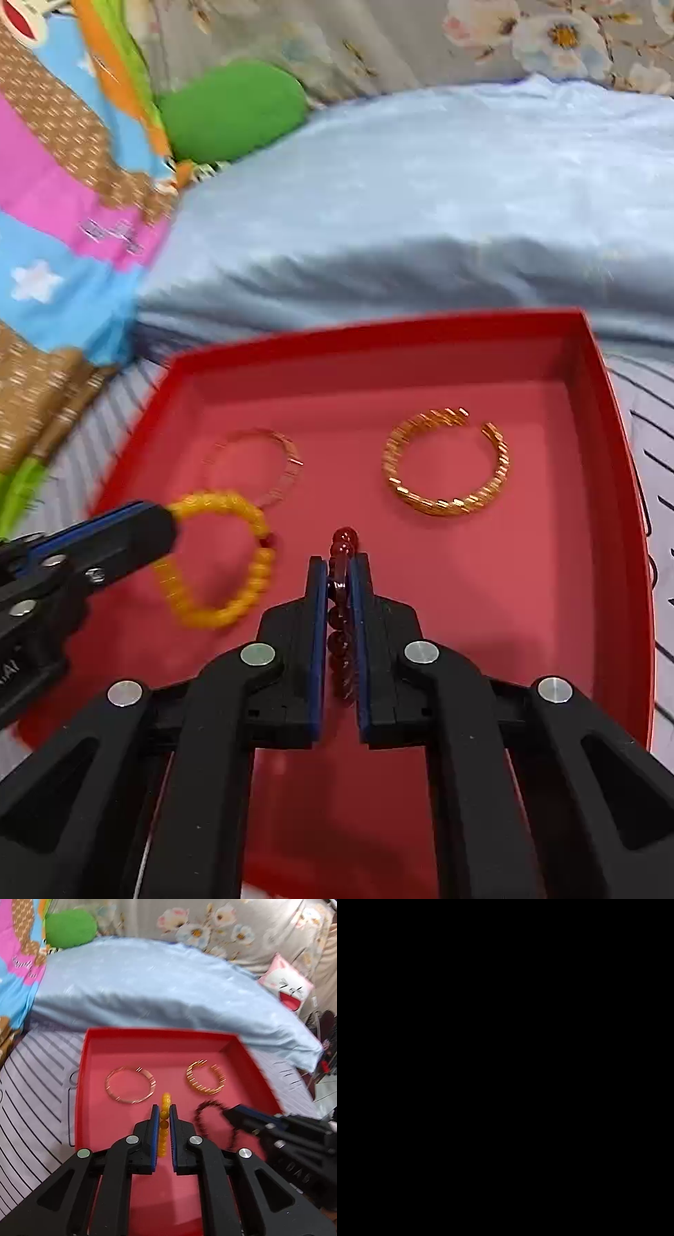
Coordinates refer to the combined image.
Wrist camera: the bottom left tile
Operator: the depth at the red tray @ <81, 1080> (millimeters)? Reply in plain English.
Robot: The camera is separated from the red tray @ <81, 1080> by 141 millimeters.
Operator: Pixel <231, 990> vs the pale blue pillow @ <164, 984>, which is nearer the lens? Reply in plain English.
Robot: In this photo, of pixel <231, 990> and the pale blue pillow @ <164, 984>, the one closer to the camera is the pale blue pillow @ <164, 984>.
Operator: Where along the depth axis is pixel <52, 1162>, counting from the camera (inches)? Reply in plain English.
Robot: Pixel <52, 1162> is at a depth of 4.4 inches.
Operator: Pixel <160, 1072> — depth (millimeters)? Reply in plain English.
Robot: Seen from the camera, pixel <160, 1072> lies at a depth of 224 millimeters.
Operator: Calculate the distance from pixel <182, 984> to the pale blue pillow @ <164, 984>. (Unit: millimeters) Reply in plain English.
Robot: A straight line from pixel <182, 984> to the pale blue pillow @ <164, 984> would be 60 millimeters long.
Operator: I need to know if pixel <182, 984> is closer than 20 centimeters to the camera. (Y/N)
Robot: N
